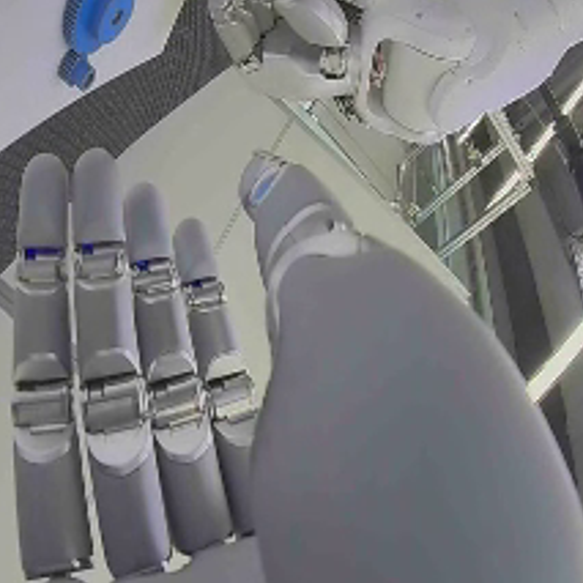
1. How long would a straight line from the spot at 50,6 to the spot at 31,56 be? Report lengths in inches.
The distance is about 1.1 inches.
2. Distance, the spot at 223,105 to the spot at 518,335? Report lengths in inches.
The distance is about 101.0 inches.
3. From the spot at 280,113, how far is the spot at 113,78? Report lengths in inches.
Close to 40.6 inches.
